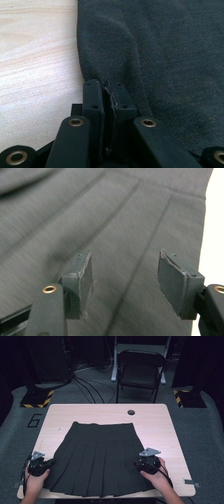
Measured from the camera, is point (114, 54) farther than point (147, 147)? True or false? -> True
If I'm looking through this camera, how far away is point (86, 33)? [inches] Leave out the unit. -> 5.3
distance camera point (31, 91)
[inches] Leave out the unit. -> 4.4
